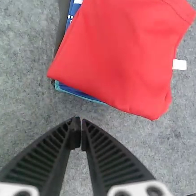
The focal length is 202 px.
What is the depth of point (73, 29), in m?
0.239
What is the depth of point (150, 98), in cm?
24.0
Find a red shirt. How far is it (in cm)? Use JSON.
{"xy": [121, 50], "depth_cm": 24.3}
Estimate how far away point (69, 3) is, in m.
0.282
